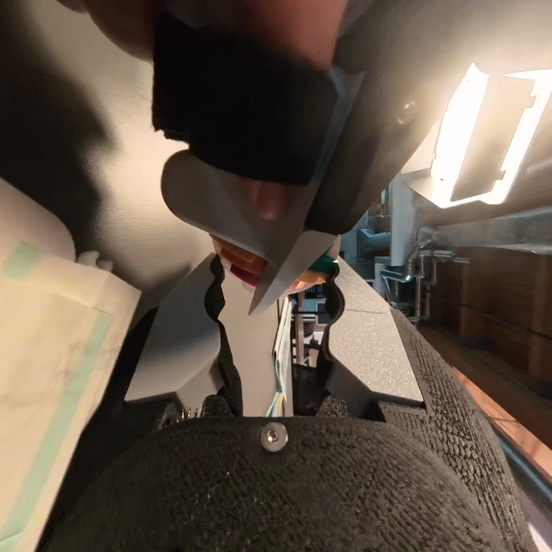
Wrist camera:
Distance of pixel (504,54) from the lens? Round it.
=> 13 centimetres
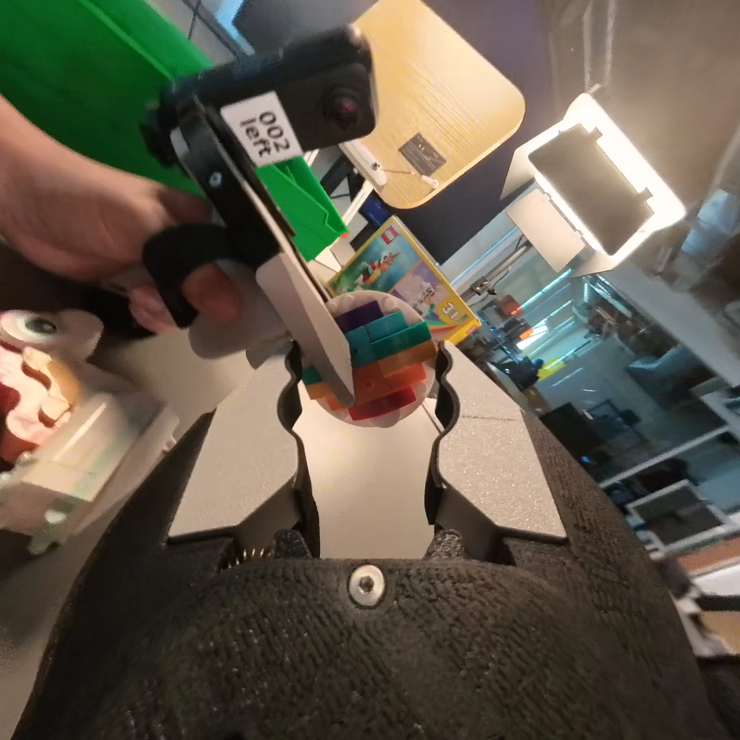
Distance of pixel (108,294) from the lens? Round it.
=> 18 centimetres
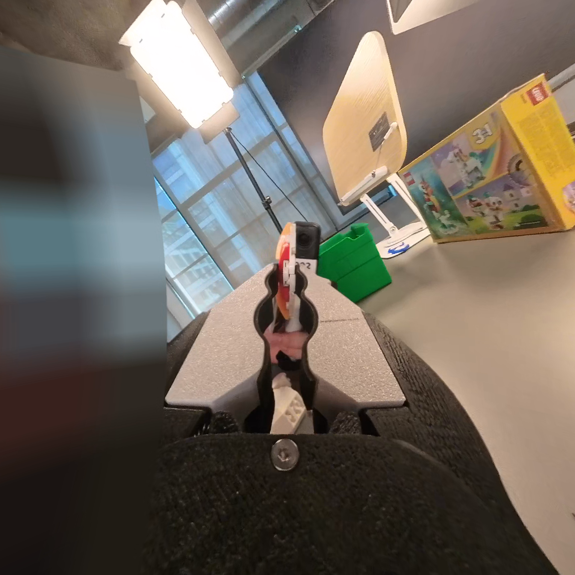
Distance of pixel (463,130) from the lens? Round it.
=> 27 centimetres
